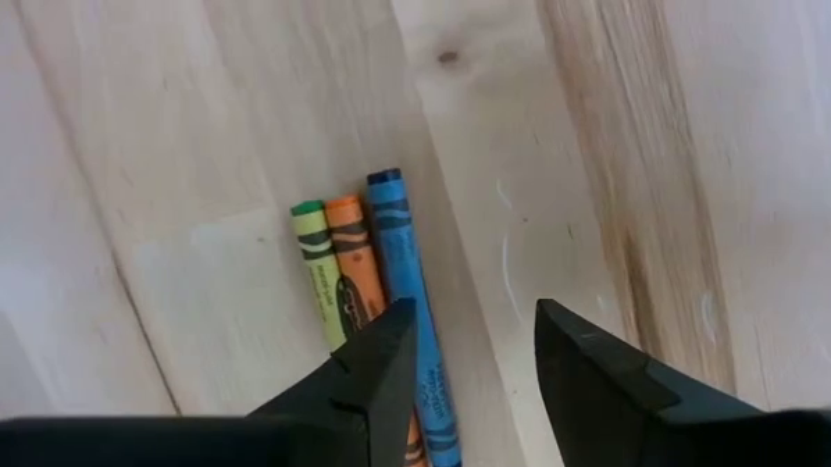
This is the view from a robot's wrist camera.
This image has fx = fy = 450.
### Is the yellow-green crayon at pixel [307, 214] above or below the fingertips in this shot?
Above

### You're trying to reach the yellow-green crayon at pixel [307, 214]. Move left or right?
Left

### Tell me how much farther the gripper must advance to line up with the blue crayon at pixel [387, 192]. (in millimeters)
Around 7 mm

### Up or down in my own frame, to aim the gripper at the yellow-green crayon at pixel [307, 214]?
Up

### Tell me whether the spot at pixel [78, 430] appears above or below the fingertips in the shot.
Below

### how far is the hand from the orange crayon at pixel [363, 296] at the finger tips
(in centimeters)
Around 3.0 cm

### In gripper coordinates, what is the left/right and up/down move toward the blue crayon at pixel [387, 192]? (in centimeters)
Left 2.3 cm / up 3.1 cm

